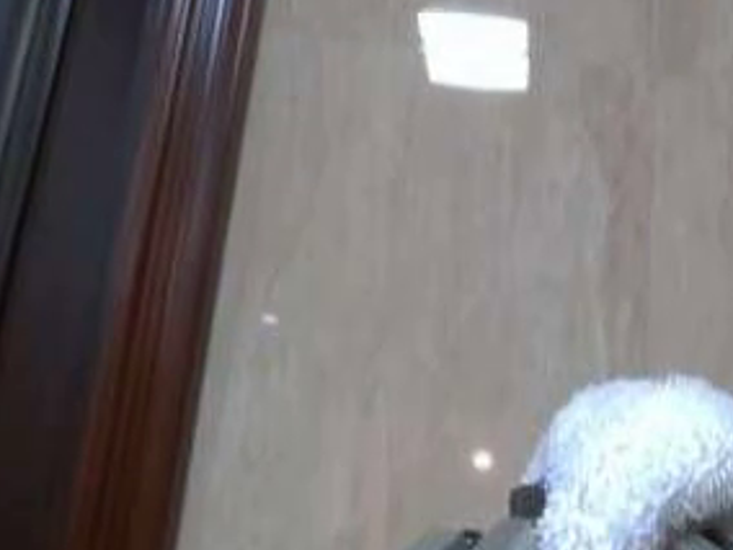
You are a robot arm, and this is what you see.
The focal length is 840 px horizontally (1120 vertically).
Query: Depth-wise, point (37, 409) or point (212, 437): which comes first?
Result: It looks like point (212, 437) is nearer.
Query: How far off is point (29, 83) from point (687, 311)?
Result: That's roughly 19.4 inches.
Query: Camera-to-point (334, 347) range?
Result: 19.0 inches, roughly.
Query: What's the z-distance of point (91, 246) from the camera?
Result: About 24.6 inches from the camera.
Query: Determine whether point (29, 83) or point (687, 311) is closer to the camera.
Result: point (687, 311)
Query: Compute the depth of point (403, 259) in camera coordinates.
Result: Around 19.3 inches.
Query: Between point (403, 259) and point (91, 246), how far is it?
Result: About 9.7 inches, straight-line.
